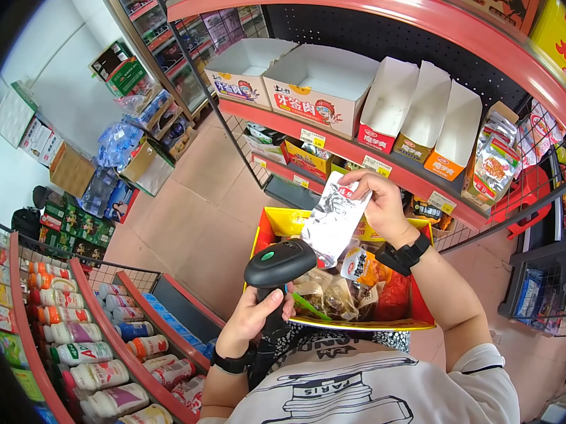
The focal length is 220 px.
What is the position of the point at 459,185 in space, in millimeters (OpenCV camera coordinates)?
(354, -54, 328)

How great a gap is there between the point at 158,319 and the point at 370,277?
0.75 meters

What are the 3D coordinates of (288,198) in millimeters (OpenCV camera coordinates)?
(26, -61, 995)

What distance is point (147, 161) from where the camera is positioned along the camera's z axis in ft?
3.89

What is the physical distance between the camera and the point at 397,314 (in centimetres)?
37.3

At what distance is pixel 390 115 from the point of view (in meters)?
0.41

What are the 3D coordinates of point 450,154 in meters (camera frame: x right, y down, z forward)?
(0.359, -0.126, 0.353)

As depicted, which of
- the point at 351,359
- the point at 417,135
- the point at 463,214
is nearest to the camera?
the point at 351,359

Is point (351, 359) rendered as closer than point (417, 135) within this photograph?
Yes

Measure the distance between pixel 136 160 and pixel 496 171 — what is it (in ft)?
5.25

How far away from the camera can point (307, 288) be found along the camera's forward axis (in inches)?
14.27

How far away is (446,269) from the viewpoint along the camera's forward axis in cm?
24.6

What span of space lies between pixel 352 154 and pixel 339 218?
170 mm

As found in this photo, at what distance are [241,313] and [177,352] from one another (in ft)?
1.83

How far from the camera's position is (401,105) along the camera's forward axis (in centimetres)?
41.1

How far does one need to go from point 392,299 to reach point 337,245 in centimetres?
19.1

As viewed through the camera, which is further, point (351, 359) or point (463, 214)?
point (463, 214)

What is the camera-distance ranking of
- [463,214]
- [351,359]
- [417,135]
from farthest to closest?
[417,135]
[463,214]
[351,359]

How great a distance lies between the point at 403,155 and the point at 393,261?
212 millimetres

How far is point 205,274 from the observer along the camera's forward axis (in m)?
1.15

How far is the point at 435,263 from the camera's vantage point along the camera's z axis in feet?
0.84

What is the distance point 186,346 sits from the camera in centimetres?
60.0

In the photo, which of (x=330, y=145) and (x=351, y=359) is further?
(x=330, y=145)
